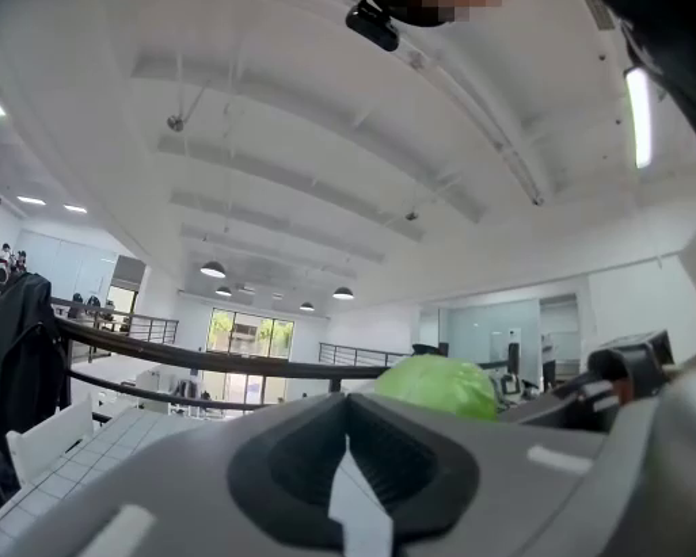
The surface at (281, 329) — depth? roughly 5.53 m
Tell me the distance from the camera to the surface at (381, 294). roughly 5.23 m
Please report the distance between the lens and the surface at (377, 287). roughly 5.43 m
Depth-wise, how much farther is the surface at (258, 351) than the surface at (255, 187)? roughly 1.81 m
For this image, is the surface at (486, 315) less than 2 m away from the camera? no
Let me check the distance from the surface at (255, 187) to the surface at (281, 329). roughly 3.83 m
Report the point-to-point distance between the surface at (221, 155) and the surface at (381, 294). roughly 4.51 m
